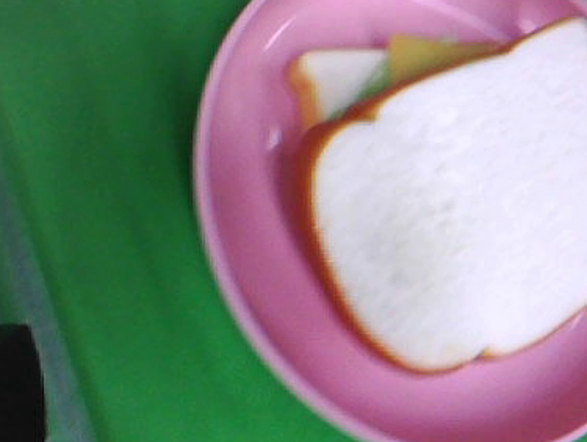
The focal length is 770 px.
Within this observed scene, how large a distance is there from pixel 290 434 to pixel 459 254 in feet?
0.302

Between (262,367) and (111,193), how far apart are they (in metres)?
0.084

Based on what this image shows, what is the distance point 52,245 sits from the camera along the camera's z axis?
0.898 ft

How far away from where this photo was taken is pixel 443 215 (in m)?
0.275

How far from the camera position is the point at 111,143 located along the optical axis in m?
0.281

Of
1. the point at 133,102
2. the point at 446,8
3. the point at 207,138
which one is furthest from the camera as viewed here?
the point at 446,8

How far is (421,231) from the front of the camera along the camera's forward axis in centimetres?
27.3

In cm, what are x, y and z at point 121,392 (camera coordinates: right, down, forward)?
(-5.9, 5.9, 27.8)

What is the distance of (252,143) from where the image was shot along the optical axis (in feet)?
0.924

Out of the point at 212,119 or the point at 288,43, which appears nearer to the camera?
the point at 212,119

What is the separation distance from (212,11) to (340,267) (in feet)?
0.363

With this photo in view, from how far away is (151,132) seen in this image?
0.285 metres

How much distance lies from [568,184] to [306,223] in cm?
10.5

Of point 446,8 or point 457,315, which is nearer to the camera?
point 457,315

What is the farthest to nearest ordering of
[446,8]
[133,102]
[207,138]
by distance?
[446,8]
[133,102]
[207,138]

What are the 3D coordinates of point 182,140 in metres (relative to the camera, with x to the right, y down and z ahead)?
(-0.041, -0.030, 0.288)

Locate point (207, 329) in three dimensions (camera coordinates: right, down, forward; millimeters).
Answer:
(-31, 39, 287)

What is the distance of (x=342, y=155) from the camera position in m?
0.266

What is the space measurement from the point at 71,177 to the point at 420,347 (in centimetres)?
13.6

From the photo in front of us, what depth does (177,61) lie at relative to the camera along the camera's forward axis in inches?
11.39

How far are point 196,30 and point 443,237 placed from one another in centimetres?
12.1

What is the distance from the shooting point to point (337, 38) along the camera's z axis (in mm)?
301
